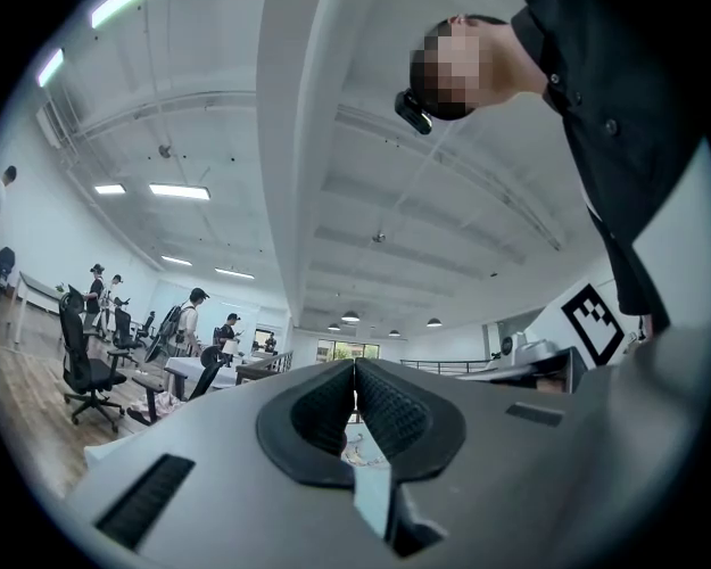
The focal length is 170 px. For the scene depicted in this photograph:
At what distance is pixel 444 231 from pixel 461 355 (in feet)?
16.22

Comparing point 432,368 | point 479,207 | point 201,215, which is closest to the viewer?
point 479,207

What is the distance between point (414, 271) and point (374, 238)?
3079 mm

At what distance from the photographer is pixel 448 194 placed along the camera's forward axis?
255.6cm

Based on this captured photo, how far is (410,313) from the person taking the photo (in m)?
7.86

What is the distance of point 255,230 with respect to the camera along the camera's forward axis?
3840 millimetres

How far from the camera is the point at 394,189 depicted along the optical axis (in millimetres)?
2636

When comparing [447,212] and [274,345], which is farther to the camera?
[274,345]

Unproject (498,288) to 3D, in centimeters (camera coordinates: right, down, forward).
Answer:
(502.1, 16.3, 497.6)

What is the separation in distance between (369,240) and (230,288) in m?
5.01

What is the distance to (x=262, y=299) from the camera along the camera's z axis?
18.417 feet

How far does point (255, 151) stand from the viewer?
2020 millimetres

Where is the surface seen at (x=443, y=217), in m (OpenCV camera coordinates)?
(1.789, -1.356, 3.132)

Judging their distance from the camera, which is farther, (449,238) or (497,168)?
(449,238)

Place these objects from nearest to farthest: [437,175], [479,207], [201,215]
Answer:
[437,175] < [479,207] < [201,215]

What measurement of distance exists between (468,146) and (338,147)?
173.0 centimetres

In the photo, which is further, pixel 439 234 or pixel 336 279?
pixel 336 279

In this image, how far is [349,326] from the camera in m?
8.26

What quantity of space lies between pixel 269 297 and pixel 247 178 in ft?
13.78

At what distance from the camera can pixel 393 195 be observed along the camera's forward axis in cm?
275.6

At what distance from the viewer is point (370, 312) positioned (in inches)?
310.58

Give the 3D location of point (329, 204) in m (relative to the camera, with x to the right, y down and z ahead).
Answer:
(-0.509, -1.559, 3.110)

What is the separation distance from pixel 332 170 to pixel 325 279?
13.236 ft
